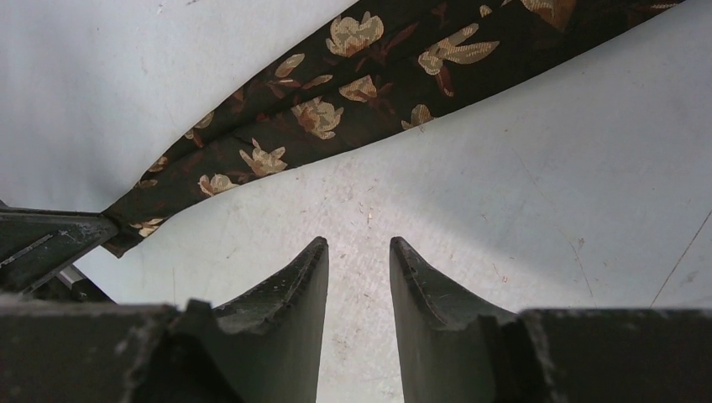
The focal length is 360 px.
What depth does the camera see pixel (x=162, y=94) at (cm)? Just the number.
=> 26
What's the camera's distance to pixel (x=198, y=154) (cm)? Just the number.
=> 23
How far does pixel (x=595, y=369) lie from the point of view of this shot (cm)? Just the number.
=> 3
Please identify which of pixel (x=463, y=193) and pixel (x=605, y=171) is nearest the camera.
=> pixel (x=605, y=171)
In this picture, how far from the camera is pixel (x=470, y=65) (cm)? Just the number.
=> 15
Measure pixel (x=470, y=65) to pixel (x=595, y=369), straight line. I need it in cm. Just the number.
=> 15
Please report the distance between the lens and pixel (x=598, y=201). I need it in cm. Just the number.
=> 15
